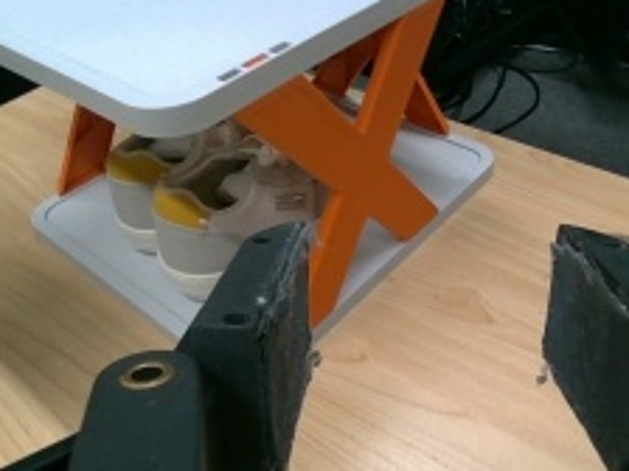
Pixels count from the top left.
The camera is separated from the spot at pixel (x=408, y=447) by 12 inches.
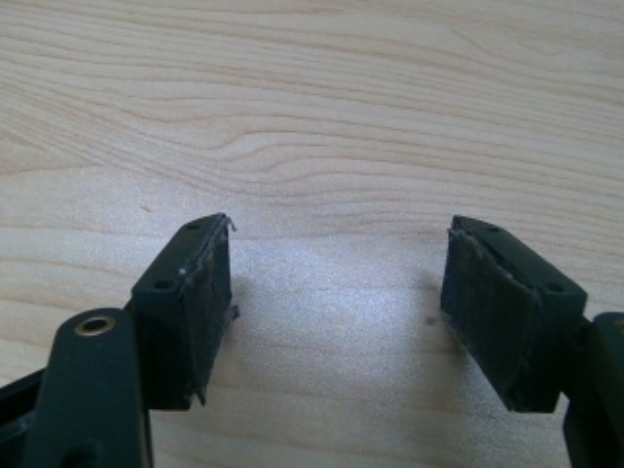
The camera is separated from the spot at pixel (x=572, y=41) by 6 inches.
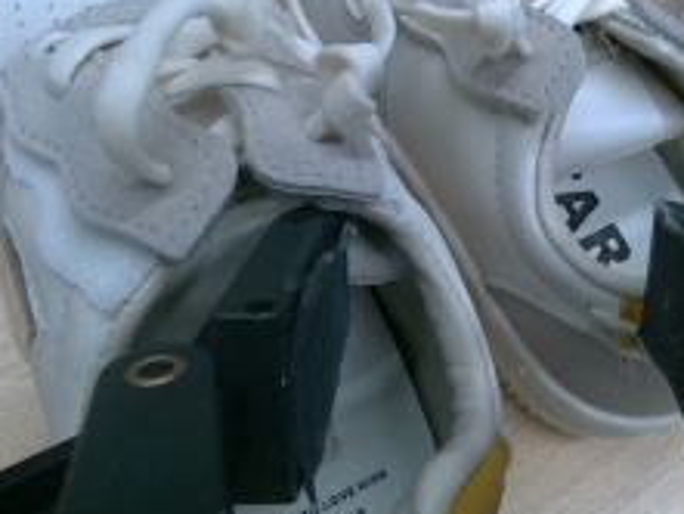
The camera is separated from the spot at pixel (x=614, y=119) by 4 inches.
